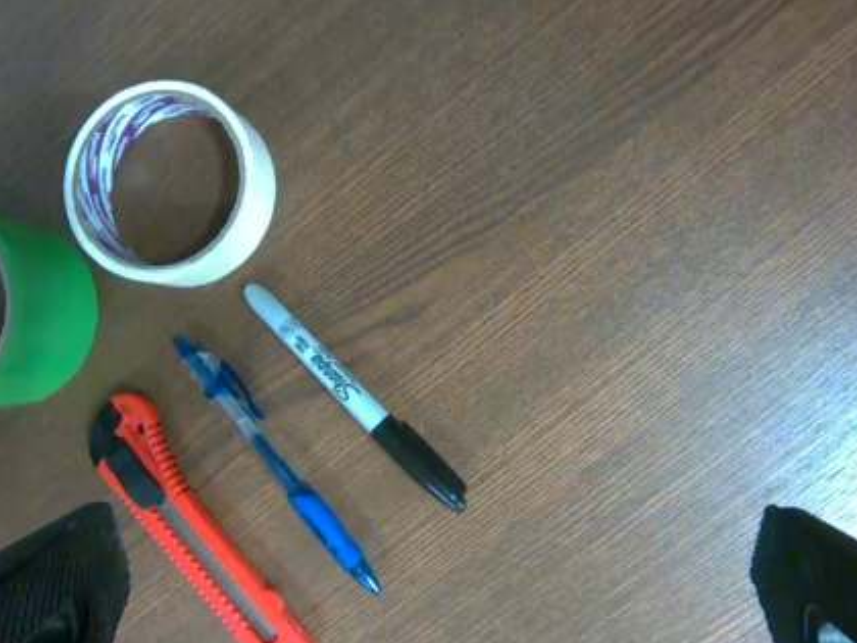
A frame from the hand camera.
How much should the hand move in the plane normal to the approach direction to point right at the white tape roll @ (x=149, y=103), in m? left: 0.137, then up: 0.026
What distance is the red utility knife from the robot's fingertips, in m? Just the number. 0.250
Along the approach direction, how far is the black marker past the fingertips, in m? Just the number. 0.163
